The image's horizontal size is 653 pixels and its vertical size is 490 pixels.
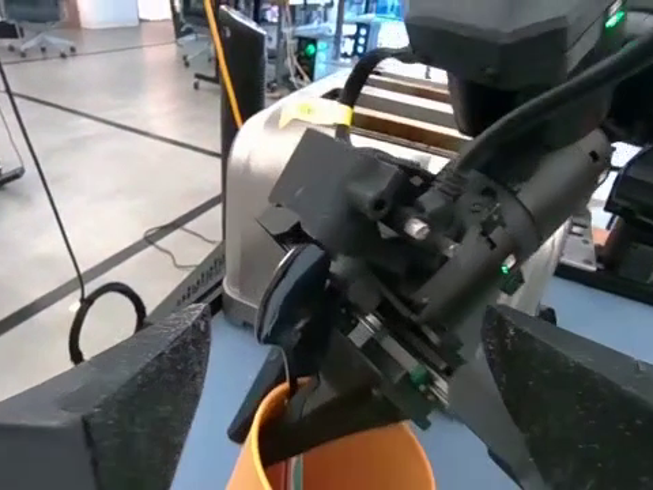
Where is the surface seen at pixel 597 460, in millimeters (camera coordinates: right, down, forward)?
(44, 35, 72)

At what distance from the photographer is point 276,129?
317mm

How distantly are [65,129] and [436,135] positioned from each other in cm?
340.1

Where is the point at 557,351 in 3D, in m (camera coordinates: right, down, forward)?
(0.042, 0.020, 0.081)

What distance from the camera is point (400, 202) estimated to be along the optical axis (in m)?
0.148

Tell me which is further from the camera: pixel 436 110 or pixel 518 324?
pixel 436 110

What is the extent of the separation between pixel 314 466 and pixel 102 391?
0.591 feet

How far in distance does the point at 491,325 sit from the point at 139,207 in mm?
2379

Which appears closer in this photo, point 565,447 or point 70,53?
point 565,447

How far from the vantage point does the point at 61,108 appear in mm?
3437

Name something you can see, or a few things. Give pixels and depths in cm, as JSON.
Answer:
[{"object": "cup", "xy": [339, 456], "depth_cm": 21.3}]

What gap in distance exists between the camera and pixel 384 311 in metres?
0.184

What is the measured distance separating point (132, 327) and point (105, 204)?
3.458 ft

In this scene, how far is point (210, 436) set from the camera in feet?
1.001

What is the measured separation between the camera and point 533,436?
0.089 meters

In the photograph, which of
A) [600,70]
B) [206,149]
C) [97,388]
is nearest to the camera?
[97,388]

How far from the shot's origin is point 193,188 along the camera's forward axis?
2.503 metres

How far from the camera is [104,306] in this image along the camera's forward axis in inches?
59.03
